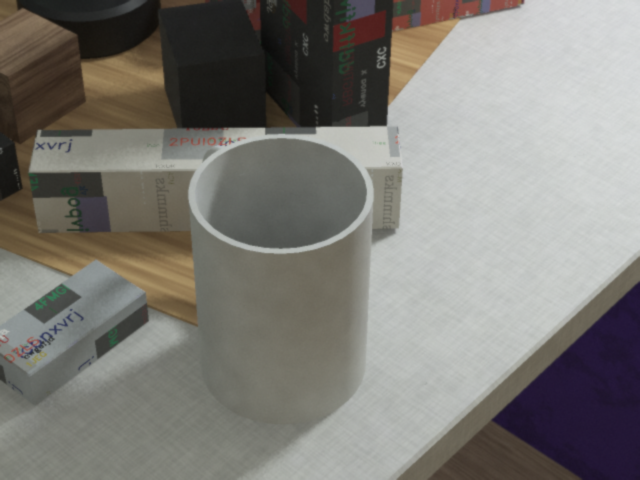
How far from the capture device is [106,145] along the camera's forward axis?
0.742m

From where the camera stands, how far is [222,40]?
791 millimetres

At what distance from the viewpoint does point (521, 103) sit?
851 millimetres

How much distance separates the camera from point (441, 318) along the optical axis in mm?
711

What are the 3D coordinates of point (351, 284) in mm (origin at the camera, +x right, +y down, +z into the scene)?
(14, 20, 615)

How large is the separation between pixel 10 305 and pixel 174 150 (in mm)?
120

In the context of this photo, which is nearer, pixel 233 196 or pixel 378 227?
pixel 233 196

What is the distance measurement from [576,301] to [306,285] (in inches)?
7.42

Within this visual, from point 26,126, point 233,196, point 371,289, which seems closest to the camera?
point 233,196

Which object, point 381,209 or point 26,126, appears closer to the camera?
point 381,209

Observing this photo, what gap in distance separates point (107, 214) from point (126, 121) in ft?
0.338

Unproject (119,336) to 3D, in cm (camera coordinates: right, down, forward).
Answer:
(-10.2, 4.9, 69.2)

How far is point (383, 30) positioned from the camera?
2.477 ft

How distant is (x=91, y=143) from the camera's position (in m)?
0.743

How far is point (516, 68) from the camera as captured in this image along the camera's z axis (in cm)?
88.0

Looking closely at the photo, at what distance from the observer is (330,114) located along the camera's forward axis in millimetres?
776

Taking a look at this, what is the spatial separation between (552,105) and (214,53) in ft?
0.714
